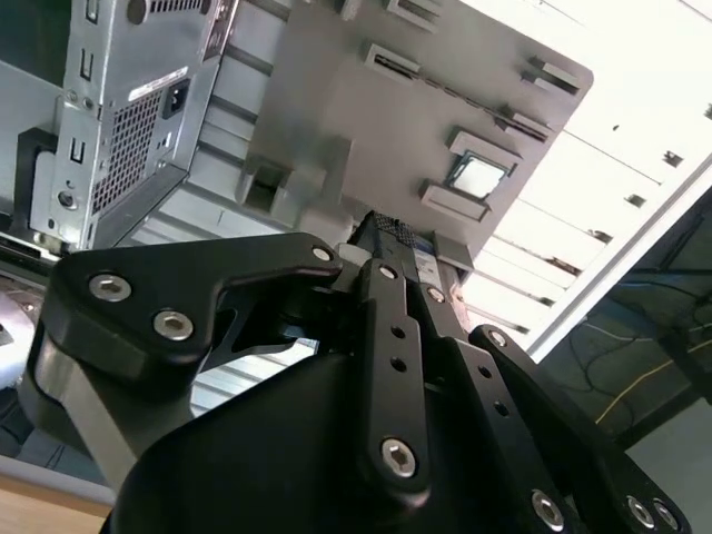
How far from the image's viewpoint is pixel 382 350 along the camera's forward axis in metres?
0.09

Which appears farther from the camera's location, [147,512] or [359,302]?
[359,302]

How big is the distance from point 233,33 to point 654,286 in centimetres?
145.4

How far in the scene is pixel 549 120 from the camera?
13.05 inches

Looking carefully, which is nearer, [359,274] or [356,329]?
[356,329]

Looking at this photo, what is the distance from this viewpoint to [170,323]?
0.07 m

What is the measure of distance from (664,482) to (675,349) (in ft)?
1.89

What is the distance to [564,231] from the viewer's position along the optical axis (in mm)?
390

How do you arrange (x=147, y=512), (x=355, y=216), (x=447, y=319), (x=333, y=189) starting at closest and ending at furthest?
(x=147, y=512), (x=447, y=319), (x=333, y=189), (x=355, y=216)

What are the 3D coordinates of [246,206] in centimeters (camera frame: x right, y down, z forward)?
(-8.3, -4.4, 34.0)

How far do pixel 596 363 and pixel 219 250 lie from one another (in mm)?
1743

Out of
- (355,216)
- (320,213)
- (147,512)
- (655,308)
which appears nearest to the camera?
(147,512)

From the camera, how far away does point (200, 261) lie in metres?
0.09

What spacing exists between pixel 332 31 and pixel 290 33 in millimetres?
29

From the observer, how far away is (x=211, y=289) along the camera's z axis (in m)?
0.09

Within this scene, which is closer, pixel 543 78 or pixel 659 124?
pixel 543 78

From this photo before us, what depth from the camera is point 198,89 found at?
325 millimetres

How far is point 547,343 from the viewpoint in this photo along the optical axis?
17.98 inches

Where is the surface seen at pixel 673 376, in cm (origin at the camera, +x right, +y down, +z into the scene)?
(115.3, 40.8, 157.3)

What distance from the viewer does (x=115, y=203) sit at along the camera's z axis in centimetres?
27.7

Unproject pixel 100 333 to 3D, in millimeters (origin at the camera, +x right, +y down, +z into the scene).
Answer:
(-39, 11, 68)

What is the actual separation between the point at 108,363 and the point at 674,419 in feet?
6.76

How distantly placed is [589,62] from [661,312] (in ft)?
4.52
